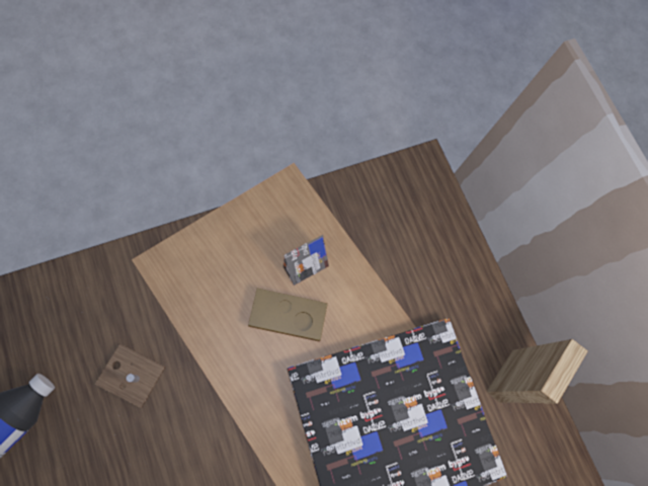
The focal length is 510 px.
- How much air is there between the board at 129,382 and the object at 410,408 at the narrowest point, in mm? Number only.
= 178
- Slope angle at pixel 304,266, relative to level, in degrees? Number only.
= 64
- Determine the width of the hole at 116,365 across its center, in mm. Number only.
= 12
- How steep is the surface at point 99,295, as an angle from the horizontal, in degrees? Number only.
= 0
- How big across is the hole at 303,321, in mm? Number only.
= 29
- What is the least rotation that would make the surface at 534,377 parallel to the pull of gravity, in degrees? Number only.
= 0
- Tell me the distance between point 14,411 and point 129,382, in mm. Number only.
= 142
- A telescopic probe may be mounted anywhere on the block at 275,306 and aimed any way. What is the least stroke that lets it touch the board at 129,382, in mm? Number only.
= 133
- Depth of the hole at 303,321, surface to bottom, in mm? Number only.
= 7
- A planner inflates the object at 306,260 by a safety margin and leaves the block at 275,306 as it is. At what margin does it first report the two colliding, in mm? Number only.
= 20
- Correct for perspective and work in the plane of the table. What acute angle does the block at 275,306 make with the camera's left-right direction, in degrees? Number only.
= 11
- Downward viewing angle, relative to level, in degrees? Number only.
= 72
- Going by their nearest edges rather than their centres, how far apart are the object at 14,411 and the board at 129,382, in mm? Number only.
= 50
